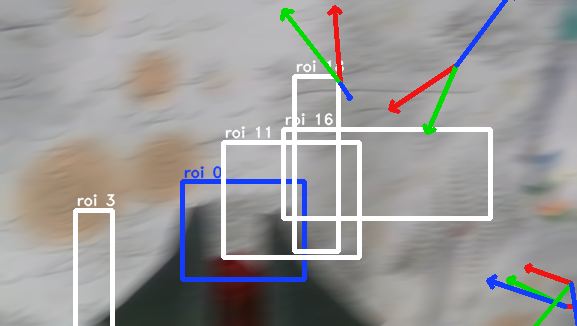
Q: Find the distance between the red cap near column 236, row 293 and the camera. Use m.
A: 0.115 metres
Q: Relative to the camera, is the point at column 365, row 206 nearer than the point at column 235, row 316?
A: No
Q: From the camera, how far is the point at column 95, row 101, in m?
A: 0.217 metres
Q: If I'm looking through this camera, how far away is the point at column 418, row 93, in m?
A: 0.339 metres
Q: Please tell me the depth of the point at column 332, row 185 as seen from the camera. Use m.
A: 0.310 metres
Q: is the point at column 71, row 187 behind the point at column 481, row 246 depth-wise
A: No
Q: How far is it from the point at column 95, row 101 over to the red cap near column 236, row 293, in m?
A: 0.128 metres
